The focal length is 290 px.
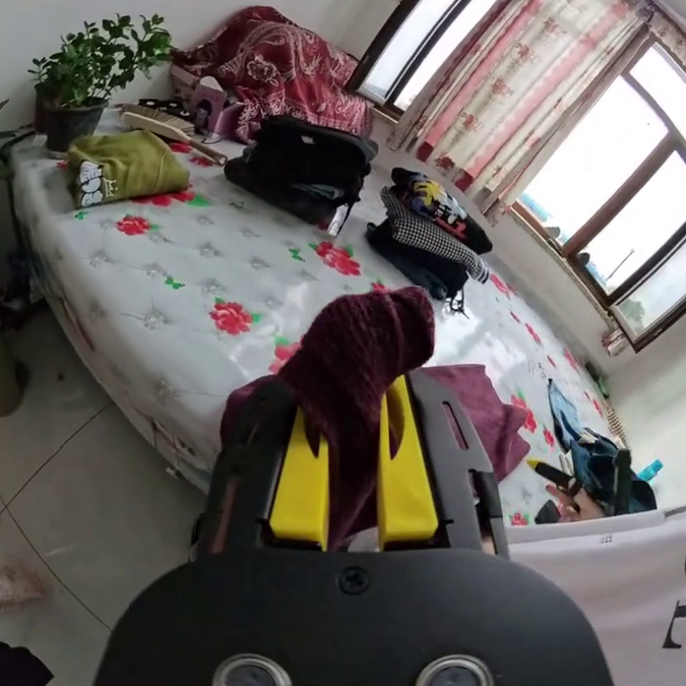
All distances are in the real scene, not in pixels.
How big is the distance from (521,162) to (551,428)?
1.768 meters

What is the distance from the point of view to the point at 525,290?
1955 mm

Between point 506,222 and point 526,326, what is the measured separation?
2.950 ft

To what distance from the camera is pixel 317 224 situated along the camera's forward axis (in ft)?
3.002

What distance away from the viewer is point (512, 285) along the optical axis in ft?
6.413

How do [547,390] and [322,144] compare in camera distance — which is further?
[547,390]

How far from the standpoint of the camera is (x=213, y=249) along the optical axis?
1.964 ft

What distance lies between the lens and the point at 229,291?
1.787ft

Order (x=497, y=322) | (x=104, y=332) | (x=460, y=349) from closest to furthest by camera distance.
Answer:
(x=104, y=332) < (x=460, y=349) < (x=497, y=322)

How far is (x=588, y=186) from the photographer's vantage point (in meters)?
1.598

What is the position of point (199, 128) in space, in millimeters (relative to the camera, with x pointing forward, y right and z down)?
(997, -656, -966)

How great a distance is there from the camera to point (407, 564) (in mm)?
46

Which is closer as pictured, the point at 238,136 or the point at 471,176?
the point at 238,136

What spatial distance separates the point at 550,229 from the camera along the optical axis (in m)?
1.928

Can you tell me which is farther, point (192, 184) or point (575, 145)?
point (575, 145)

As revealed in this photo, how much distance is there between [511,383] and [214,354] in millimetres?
946

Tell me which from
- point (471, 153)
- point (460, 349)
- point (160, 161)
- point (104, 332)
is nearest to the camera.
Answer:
point (104, 332)

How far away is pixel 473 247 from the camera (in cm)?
101.5

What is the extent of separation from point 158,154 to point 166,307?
465mm

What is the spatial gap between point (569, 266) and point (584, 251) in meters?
0.335

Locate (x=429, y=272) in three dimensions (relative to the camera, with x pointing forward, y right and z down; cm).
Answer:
(99.8, 31.2, -25.8)

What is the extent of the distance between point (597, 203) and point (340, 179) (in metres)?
2.377

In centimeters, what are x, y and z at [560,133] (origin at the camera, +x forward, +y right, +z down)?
(126.6, 141.9, -143.9)
